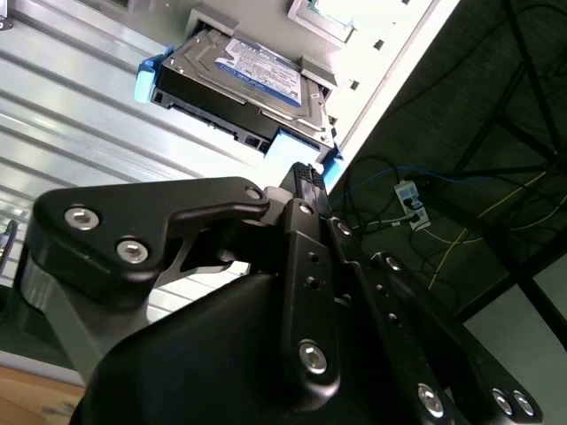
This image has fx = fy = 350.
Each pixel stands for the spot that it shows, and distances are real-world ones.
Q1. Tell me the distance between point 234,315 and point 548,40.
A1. 1376 millimetres.

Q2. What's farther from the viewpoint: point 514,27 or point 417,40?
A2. Point 514,27.

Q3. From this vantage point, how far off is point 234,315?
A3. 75 millimetres.

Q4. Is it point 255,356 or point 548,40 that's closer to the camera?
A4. Point 255,356.

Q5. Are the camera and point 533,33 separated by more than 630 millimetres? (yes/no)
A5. Yes.

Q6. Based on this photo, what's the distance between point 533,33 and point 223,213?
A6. 1321 millimetres.

